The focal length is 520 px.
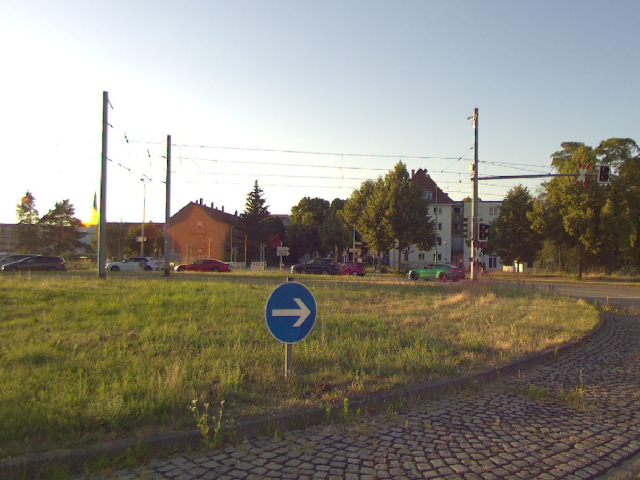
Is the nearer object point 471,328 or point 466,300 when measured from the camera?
point 471,328

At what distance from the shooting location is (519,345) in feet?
23.4

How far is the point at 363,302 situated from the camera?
1311cm

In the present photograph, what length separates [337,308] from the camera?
427 inches

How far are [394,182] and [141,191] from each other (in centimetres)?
2955

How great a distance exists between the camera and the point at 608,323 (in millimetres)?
10557

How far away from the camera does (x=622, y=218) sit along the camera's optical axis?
152 feet

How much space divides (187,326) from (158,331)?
0.39 metres

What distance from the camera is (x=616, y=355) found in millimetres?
7043

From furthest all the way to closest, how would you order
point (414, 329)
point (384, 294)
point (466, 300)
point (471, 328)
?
point (384, 294)
point (466, 300)
point (471, 328)
point (414, 329)

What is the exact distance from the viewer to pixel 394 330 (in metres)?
8.07

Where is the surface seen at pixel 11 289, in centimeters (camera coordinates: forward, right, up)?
(1258, -714, -111)

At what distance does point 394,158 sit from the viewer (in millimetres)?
59361

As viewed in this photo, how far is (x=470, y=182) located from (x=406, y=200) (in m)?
32.1

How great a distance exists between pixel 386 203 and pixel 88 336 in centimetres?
5100

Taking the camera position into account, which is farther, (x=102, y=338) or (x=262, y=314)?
(x=102, y=338)

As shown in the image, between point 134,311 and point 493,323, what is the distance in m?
6.32

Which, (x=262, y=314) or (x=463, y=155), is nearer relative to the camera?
(x=262, y=314)

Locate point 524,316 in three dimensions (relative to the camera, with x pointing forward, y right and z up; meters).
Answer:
(10.43, 4.19, -1.50)

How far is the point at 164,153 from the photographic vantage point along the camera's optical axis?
33.9 metres

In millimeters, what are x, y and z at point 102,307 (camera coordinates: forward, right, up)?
(9902, -4007, -1204)

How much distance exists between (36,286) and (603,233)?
42.6m

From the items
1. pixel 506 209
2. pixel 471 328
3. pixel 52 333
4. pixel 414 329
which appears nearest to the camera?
pixel 52 333
